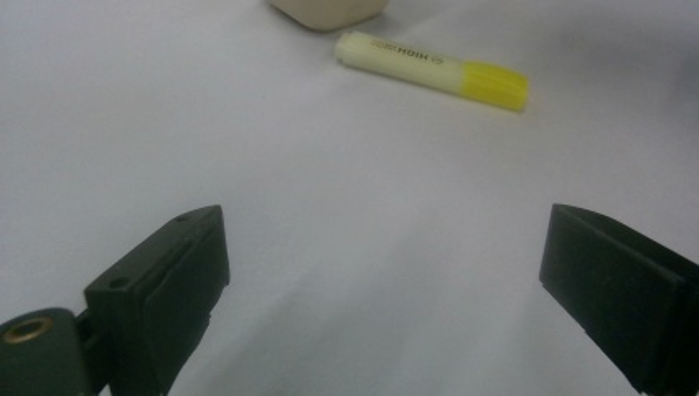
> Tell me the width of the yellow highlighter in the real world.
About 2 cm
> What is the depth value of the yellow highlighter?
About 21 cm
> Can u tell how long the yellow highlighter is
About 12 cm
